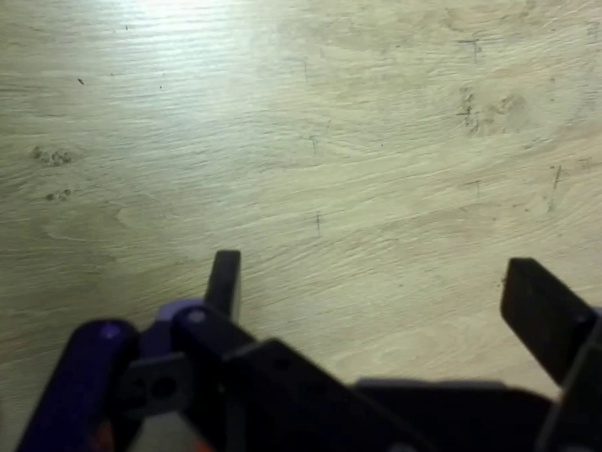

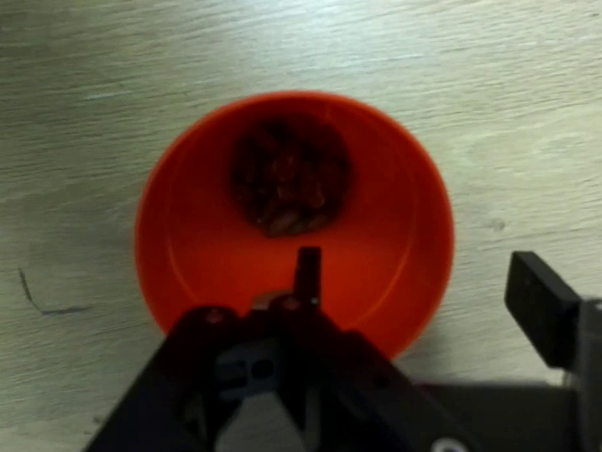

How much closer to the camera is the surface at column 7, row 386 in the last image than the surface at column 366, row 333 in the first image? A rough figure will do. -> 18 centimeters.
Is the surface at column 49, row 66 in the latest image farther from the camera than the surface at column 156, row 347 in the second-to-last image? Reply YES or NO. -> YES.
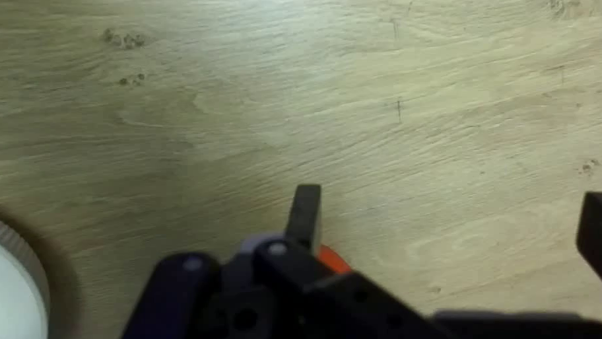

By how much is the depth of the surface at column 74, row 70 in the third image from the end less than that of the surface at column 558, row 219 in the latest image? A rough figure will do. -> 12 centimeters.
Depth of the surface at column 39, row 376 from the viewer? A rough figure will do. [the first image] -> 36 centimeters.
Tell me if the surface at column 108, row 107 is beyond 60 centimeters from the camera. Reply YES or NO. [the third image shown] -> NO.
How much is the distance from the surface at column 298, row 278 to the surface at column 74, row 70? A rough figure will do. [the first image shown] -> 23 centimeters.
